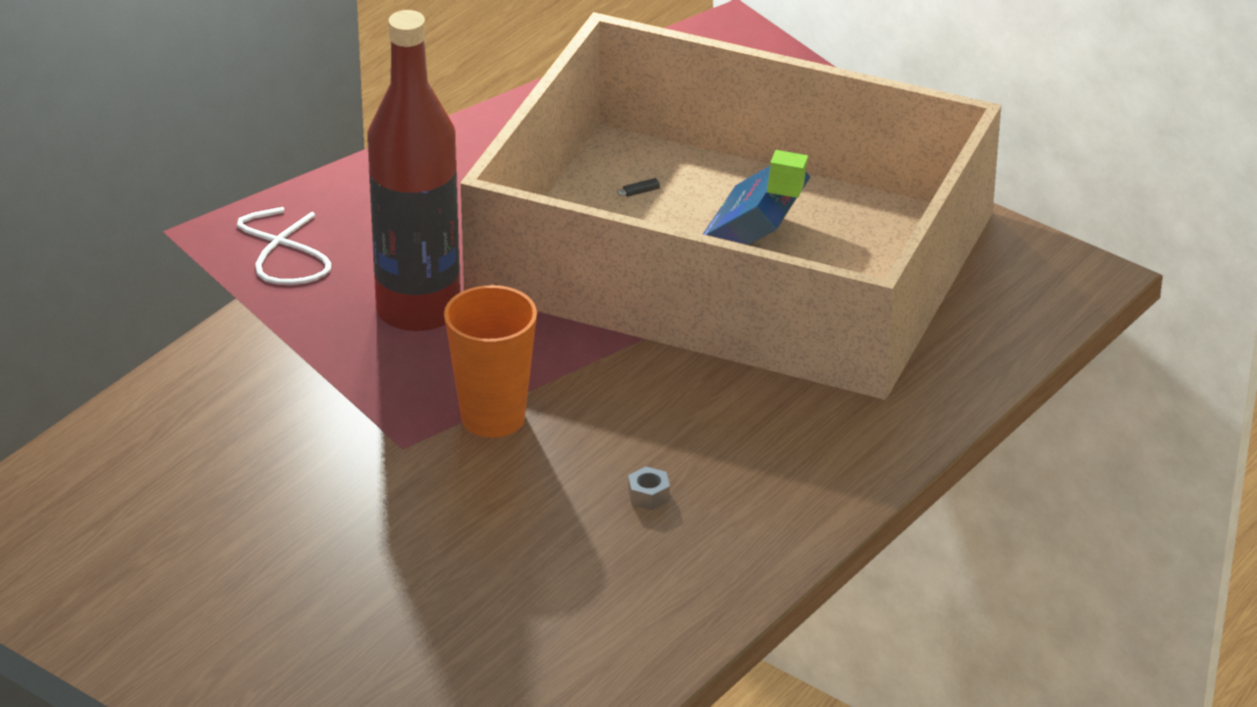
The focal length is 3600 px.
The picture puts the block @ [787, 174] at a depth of 3.20 m.
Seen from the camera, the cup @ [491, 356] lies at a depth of 3.00 m.
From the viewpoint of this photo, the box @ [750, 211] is 3.21 m away.
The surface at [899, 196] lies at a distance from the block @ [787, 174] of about 0.17 m.
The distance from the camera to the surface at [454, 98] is 5.13 m.
